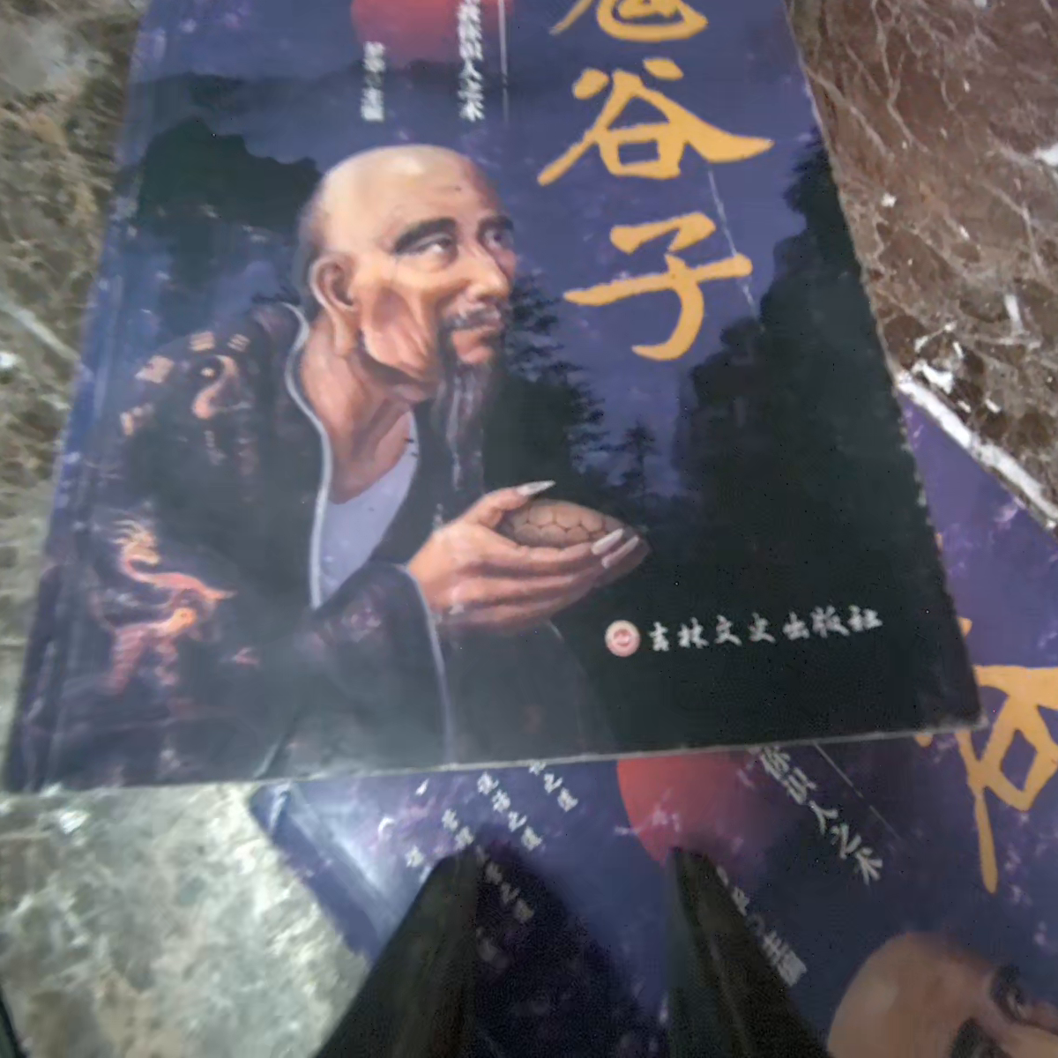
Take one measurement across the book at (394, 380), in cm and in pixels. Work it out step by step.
Real size ~ 14.4 cm
Edge pixels: (76, 395), (883, 359)
Apparent size = sqrt((883 - 76)**2 + (395 - 359)**2) = 808 px
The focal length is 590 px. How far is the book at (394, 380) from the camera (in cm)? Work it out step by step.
Distance = focal length * real size / apparent size = 590 * 14.4 / 808 = 10.5 cm
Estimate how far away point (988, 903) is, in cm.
10.6
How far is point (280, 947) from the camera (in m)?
0.106
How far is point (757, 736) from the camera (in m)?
0.087
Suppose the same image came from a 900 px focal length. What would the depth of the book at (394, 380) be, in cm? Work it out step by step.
Distance = focal length * real size / apparent size = 900 * 14.4 / 808 = 16.0 cm
